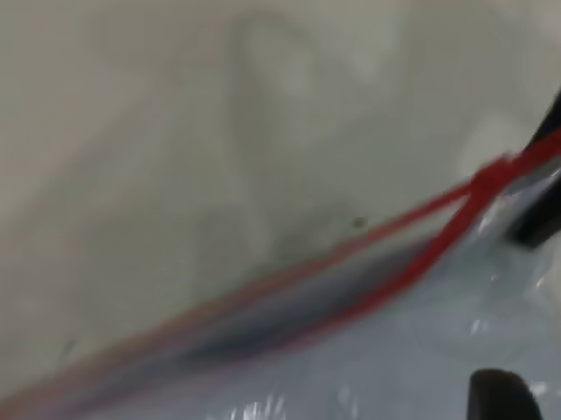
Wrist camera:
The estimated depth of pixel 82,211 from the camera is 30.7 centimetres.
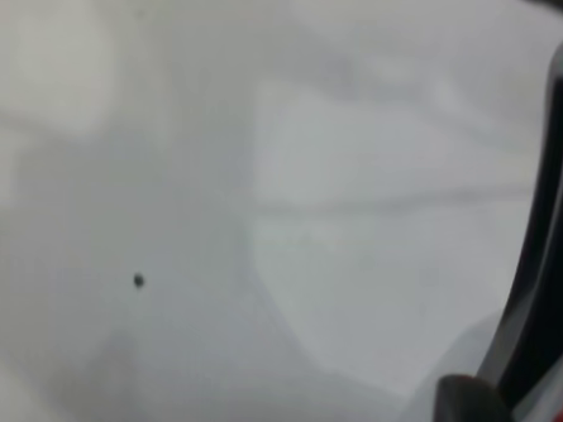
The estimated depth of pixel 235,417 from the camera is 27.0 centimetres.
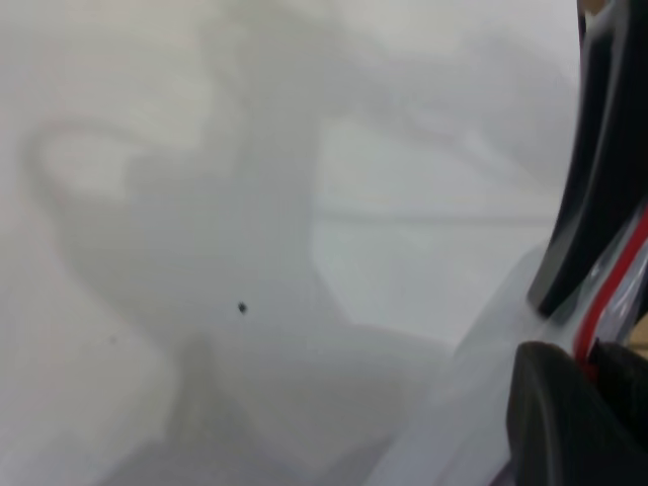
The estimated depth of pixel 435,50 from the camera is 40.2 centimetres.
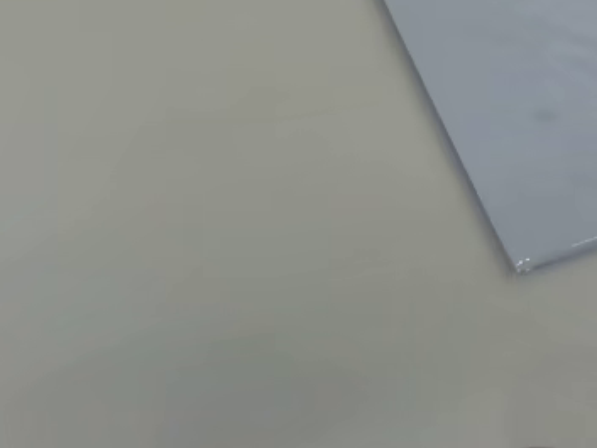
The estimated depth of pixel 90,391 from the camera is 50.5 centimetres.
